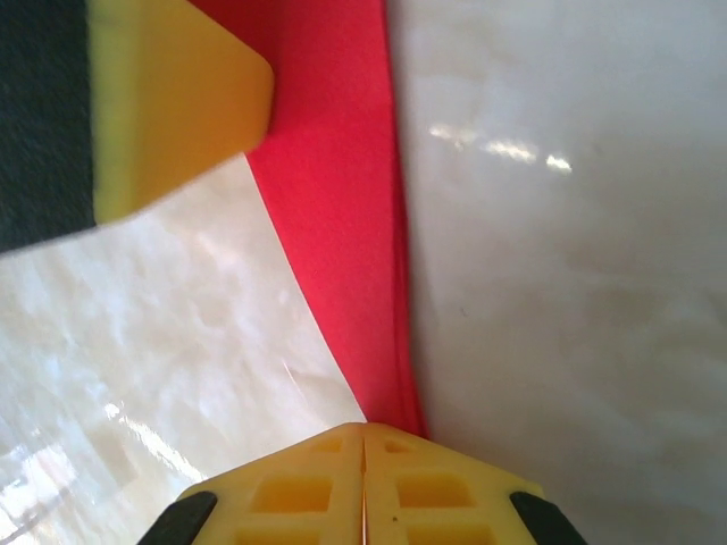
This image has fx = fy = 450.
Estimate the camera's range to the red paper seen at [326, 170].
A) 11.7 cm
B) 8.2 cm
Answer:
B
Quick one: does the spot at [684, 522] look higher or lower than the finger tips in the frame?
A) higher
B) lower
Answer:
B
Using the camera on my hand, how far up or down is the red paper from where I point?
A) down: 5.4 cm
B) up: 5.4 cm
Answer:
B
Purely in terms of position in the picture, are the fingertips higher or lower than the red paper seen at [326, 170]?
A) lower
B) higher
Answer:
A
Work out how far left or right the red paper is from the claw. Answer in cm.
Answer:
left: 0.7 cm
